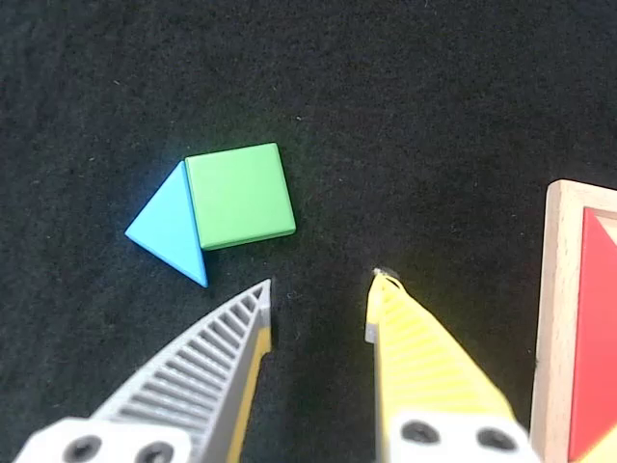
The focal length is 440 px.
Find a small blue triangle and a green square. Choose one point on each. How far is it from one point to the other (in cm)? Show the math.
Small blue triangle: pixel (169, 231), depth ≈ 15.6 cm
Green square: pixel (238, 196), depth ≈ 16.1 cm
Difference in the image plane ≈ 2.7 cm
Depth difference = 16.1 - 15.6 = 0.5 cm
Straight-line distance = sqrt(difference in the image plane^2 + depth difference^2) = sqrt(2.7^2 + 0.5^2) = 2.7 cm
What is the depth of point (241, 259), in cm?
16.4
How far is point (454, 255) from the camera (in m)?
0.174
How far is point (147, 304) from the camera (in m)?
0.157
